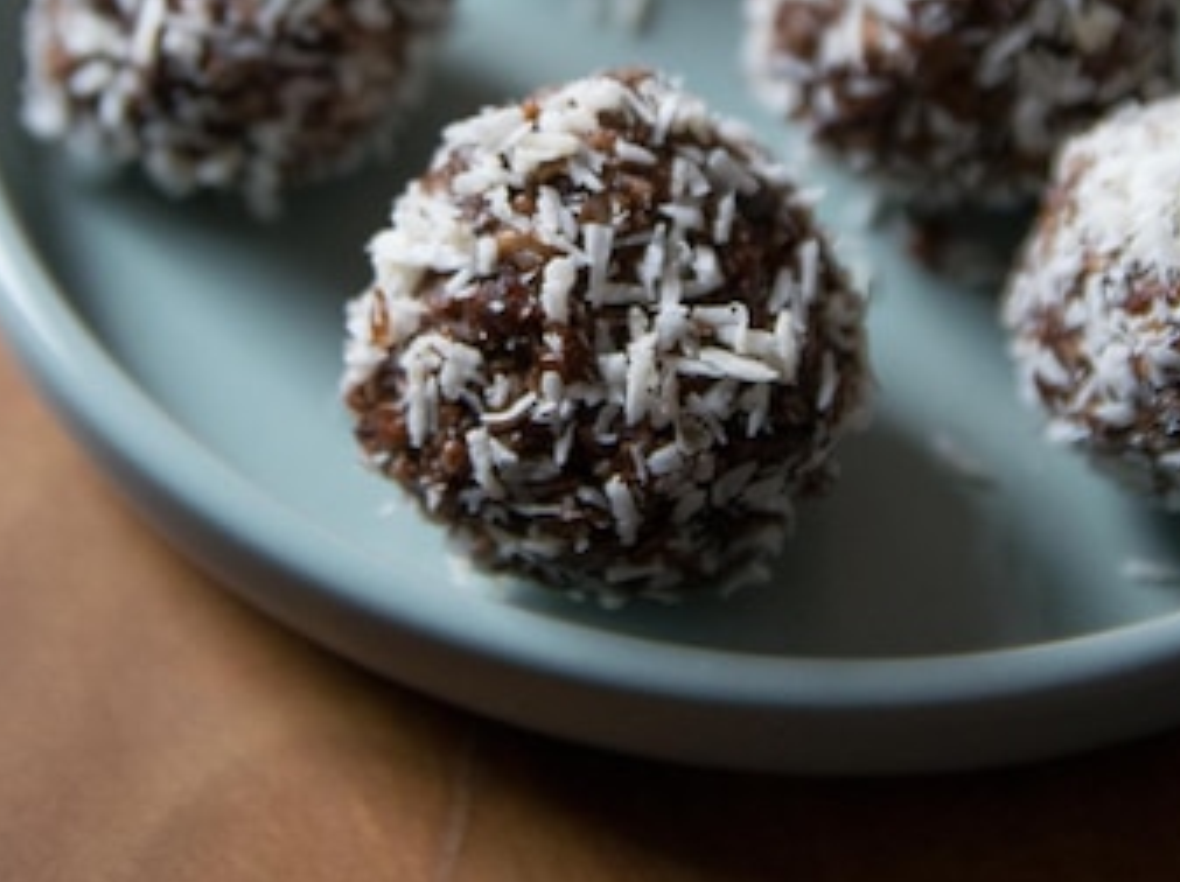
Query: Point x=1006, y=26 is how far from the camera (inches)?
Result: 11.4 inches
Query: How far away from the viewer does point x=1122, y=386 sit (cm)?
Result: 26.7 centimetres
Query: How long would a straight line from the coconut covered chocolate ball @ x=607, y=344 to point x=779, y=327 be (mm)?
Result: 12 millimetres
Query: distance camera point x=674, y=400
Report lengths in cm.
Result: 26.0 centimetres
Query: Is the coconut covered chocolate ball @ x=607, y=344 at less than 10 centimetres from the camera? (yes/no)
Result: No
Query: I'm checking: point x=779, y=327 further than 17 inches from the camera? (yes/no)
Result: No
